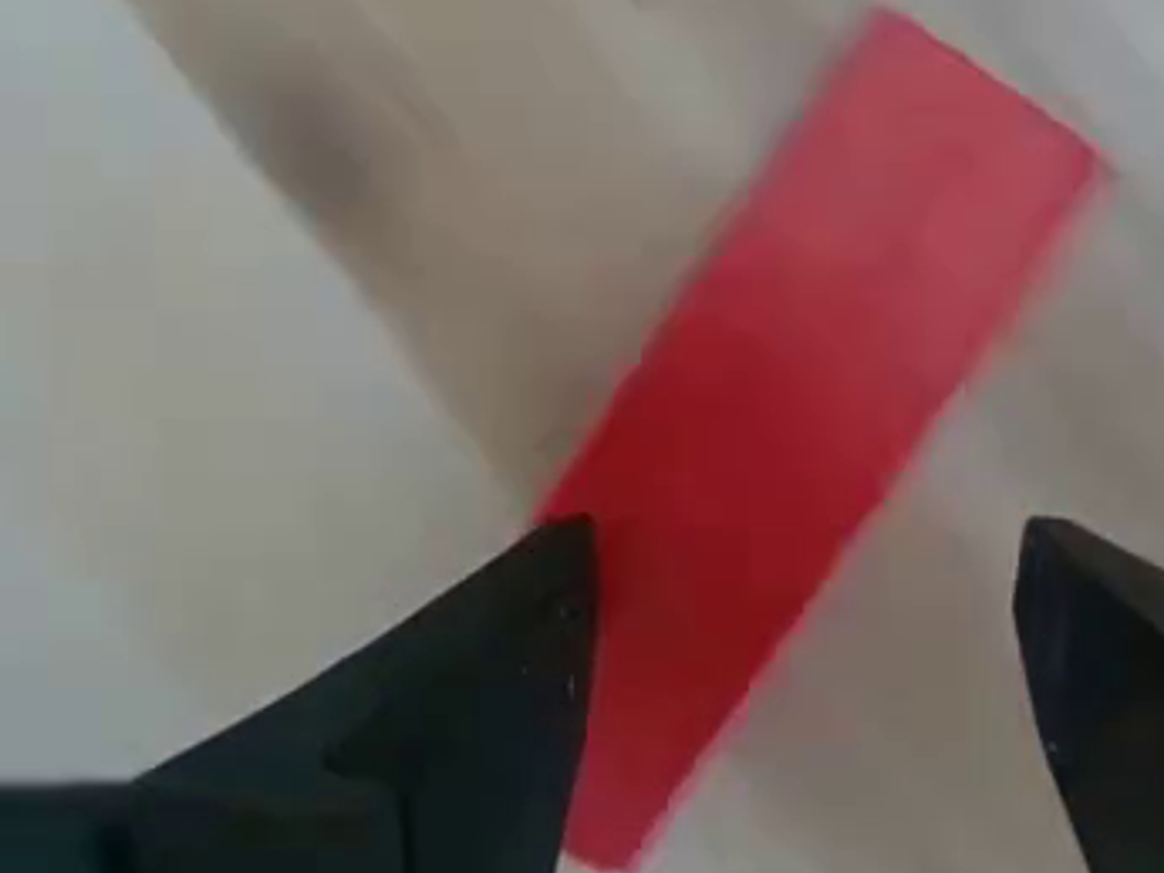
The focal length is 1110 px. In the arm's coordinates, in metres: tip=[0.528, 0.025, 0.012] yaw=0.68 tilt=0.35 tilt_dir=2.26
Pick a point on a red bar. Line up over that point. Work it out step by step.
Red bar: pixel (818, 412)
Spot straight below the gripper: (816, 565)
Gap right in the picture ≈ 0.001 m
Gap up in the picture ≈ 0.015 m
Picture right, in the arm's axes = (cos(yaw), sin(yaw)) = (cos(0.68), sin(0.68)) = (0.778, 0.629)
Picture up, in the arm's axes = (-sin(yaw), cos(yaw)) = (-0.629, 0.778)
Move = gap right × picture right + gap up × picture up = 0.001 × (0.778, 0.629) + 0.015 × (-0.629, 0.778) = (-0.009, 0.012) m
Target = tip + move = (0.528, 0.025) + (-0.009, 0.012) = (0.519, 0.037) m
Length of the move = √((-0.009)² + 0.012²) = 0.015 m
Lined up already (within 0.02 m)? 0.015 < 0.02, so yes
